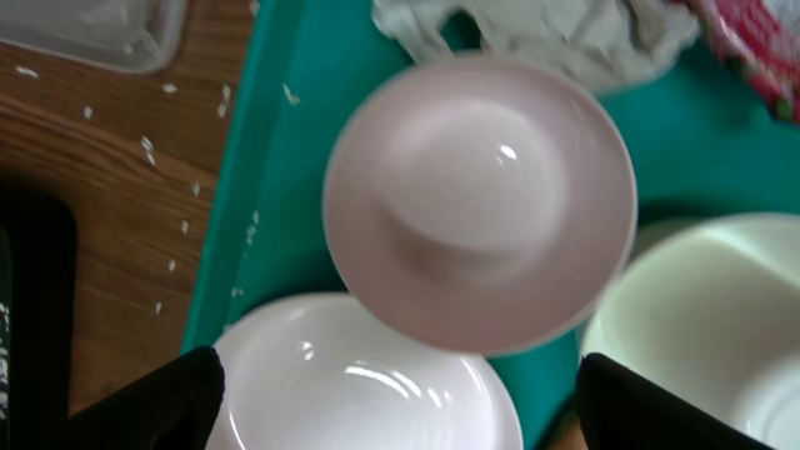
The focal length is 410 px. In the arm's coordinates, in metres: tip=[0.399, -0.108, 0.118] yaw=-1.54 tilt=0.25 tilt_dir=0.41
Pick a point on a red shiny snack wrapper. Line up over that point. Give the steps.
Red shiny snack wrapper: pixel (751, 26)
Spot straight below the gripper: (420, 247)
Error right in the picture ≈ 0.119 m
Error up in the picture ≈ 0.093 m
Picture right, in the arm's axes = (cos(yaw), sin(yaw)) = (cos(-1.54), sin(-1.54)) = (0.031, -1.000)
Picture up, in the arm's axes = (-sin(yaw), cos(yaw)) = (1.000, 0.031)
Move = error right × picture right + error up × picture up = 0.119 × (0.031, -1.000) + 0.093 × (1.000, 0.031) = (0.097, -0.116) m
Goal = tip + move = (0.399, -0.108) + (0.097, -0.116) = (0.496, -0.224) m
Length of the move = √(0.097² + (-0.116)²) = 0.151 m
Lined up already (within 0.02 m)? 0.151 ≥ 0.02, so no
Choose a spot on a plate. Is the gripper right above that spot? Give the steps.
Plate: pixel (338, 385)
Spot straight below the gripper: (420, 247)
Error right in the picture ≈ -0.047 m
Error up in the picture ≈ -0.091 m
Picture right, in the arm's axes = (cos(yaw), sin(yaw)) = (cos(-1.54), sin(-1.54)) = (0.031, -1.000)
Picture up, in the arm's axes = (-sin(yaw), cos(yaw)) = (1.000, 0.031)
Move = error right × picture right + error up × picture up = -0.047 × (0.031, -1.000) + (-0.091) × (1.000, 0.031) = (-0.092, 0.044) m
Goal = tip + move = (0.399, -0.108) + (-0.092, 0.044) = (0.307, -0.064) m
Length of the move = √((-0.092)² + 0.044²) = 0.102 m
Lined up (within 0.02 m)? 0.102 ≥ 0.02, so no
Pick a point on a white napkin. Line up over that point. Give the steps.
White napkin: pixel (613, 41)
Spot straight below the gripper: (420, 247)
Error right in the picture ≈ 0.071 m
Error up in the picture ≈ 0.088 m
Picture right, in the arm's axes = (cos(yaw), sin(yaw)) = (cos(-1.54), sin(-1.54)) = (0.031, -1.000)
Picture up, in the arm's axes = (-sin(yaw), cos(yaw)) = (1.000, 0.031)
Move = error right × picture right + error up × picture up = 0.071 × (0.031, -1.000) + 0.088 × (1.000, 0.031) = (0.090, -0.068) m
Goal = tip + move = (0.399, -0.108) + (0.090, -0.068) = (0.489, -0.176) m
Length of the move = √(0.090² + (-0.068)²) = 0.113 m
Lined up already (within 0.02 m)? 0.113 ≥ 0.02, so no
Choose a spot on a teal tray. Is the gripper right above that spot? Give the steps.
Teal tray: pixel (715, 155)
Spot straight below the gripper: (420, 247)
Error right in the picture ≈ 0.136 m
Error up in the picture ≈ 0.046 m
Picture right, in the arm's axes = (cos(yaw), sin(yaw)) = (cos(-1.54), sin(-1.54)) = (0.031, -1.000)
Picture up, in the arm's axes = (-sin(yaw), cos(yaw)) = (1.000, 0.031)
Move = error right × picture right + error up × picture up = 0.136 × (0.031, -1.000) + 0.046 × (1.000, 0.031) = (0.050, -0.135) m
Goal = tip + move = (0.399, -0.108) + (0.050, -0.135) = (0.449, -0.243) m
Length of the move = √(0.050² + (-0.135)²) = 0.144 m
Lined up (within 0.02 m)? 0.144 ≥ 0.02, so no
